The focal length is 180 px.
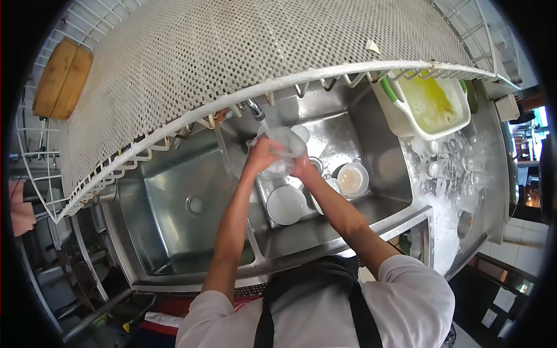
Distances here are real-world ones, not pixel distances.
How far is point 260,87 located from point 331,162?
2.937ft

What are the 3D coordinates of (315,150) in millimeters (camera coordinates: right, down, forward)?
(182, -157, 959)

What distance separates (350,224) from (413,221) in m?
0.36

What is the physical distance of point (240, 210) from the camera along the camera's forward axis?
421 millimetres

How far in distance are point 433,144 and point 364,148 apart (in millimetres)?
424

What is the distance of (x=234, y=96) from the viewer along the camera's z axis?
8.6 centimetres

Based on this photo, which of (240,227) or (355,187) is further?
(355,187)

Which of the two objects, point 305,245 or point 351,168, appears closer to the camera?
point 305,245

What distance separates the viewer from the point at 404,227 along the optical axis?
0.53 m

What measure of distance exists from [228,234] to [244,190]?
0.373 ft

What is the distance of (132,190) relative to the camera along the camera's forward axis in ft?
2.53

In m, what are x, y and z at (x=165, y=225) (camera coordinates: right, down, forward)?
(-0.601, 0.239, 0.753)

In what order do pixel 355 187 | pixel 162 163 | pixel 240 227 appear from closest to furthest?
1. pixel 240 227
2. pixel 162 163
3. pixel 355 187

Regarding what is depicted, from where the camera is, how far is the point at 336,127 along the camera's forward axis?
93.3 cm

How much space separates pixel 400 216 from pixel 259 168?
549 mm

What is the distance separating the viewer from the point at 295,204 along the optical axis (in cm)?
90.0

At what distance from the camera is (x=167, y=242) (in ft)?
2.50

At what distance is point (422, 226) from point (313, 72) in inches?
31.89

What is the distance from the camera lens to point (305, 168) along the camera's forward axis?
529 millimetres

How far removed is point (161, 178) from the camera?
2.509 ft

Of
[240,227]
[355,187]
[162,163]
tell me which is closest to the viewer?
[240,227]

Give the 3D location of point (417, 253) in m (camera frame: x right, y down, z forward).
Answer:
(0.790, 0.431, 0.744)

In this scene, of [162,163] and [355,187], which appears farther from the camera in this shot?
[355,187]
